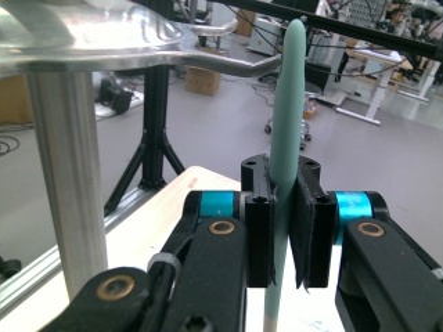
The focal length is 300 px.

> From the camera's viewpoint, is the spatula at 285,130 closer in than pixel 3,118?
Yes
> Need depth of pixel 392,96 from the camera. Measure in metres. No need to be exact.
About 4.2 m
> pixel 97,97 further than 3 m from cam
No
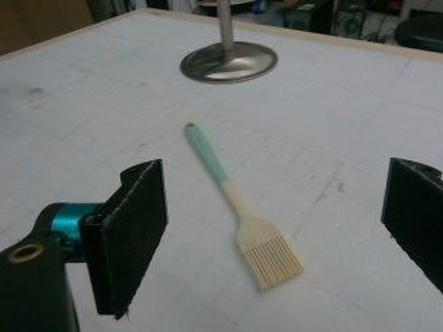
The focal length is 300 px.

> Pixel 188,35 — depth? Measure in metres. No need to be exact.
About 0.6 m
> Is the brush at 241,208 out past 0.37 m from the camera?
No
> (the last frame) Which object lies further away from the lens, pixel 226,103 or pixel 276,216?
Pixel 226,103
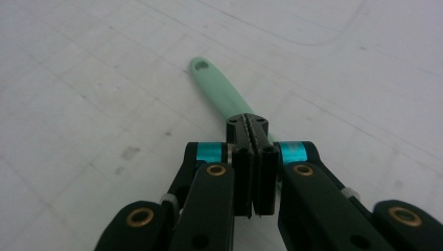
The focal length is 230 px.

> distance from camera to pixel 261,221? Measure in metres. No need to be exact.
About 0.1 m
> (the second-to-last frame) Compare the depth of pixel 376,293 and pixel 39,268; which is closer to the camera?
Pixel 39,268
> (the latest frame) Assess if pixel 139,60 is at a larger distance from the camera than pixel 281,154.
Yes
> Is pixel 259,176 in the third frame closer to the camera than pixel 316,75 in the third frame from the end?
Yes
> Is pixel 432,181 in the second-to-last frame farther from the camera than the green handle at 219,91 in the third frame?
No
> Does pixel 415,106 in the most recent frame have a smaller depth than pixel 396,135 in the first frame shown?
Yes
